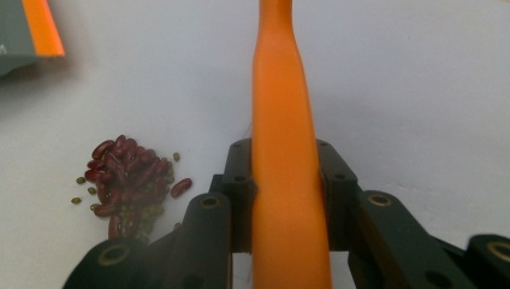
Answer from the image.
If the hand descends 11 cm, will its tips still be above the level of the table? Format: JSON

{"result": false}

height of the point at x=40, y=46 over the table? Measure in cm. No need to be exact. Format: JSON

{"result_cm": 2}

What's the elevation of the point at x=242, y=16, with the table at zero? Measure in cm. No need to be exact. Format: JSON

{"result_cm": 0}

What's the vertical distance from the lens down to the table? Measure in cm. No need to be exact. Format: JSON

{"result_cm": 15}

